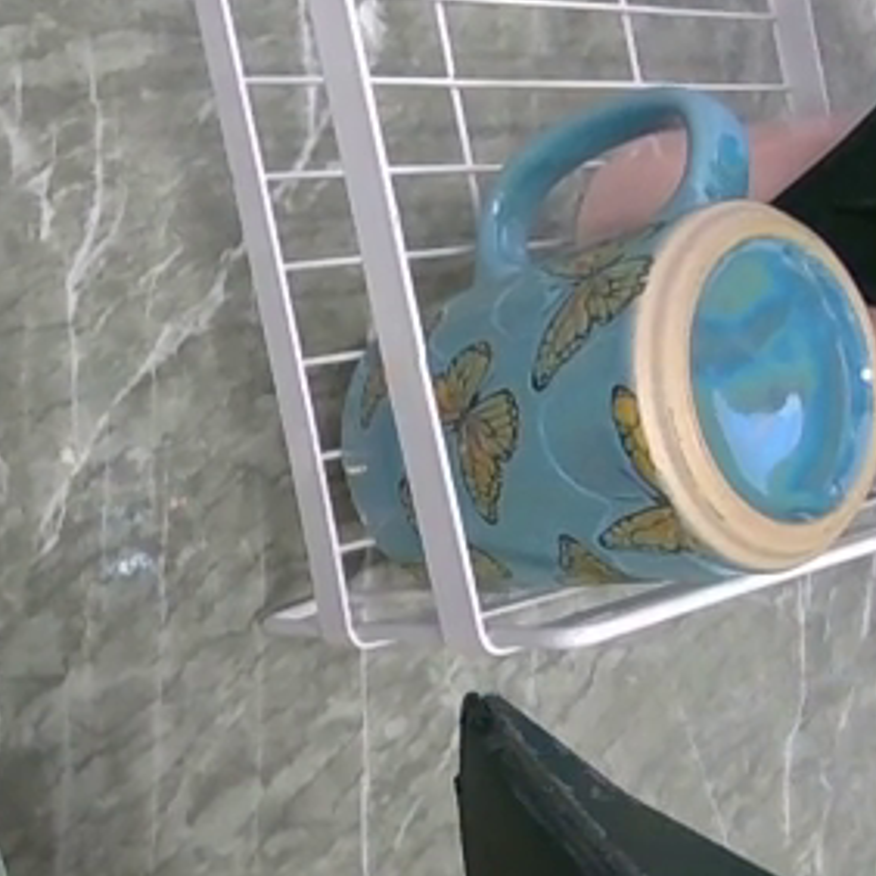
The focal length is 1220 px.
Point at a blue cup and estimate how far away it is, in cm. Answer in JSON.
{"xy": [660, 408], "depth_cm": 24.7}
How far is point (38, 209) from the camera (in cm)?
35.0
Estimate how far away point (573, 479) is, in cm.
26.0
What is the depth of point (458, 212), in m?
0.430
